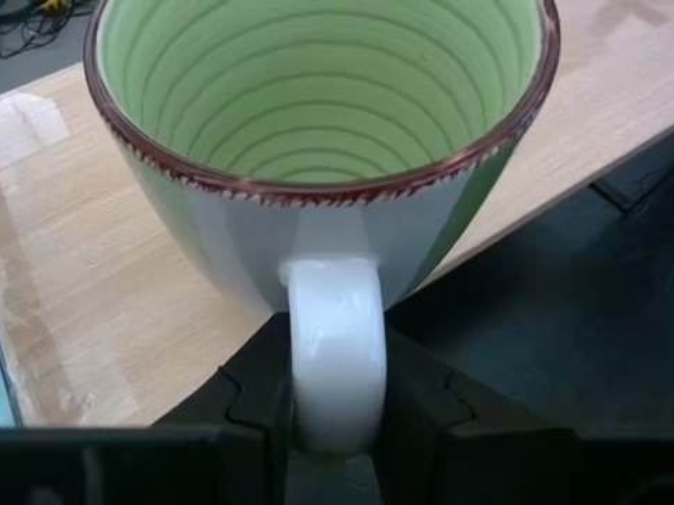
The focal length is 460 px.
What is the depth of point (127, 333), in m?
0.162
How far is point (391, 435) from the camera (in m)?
0.078
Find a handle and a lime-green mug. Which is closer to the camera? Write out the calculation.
Handle: pixel (339, 355), depth ≈ 7.8 cm
Lime-green mug: pixel (320, 119), depth ≈ 14.8 cm
Comparison: 7.8 < 14.8
Closer: handle
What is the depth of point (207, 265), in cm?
10.4
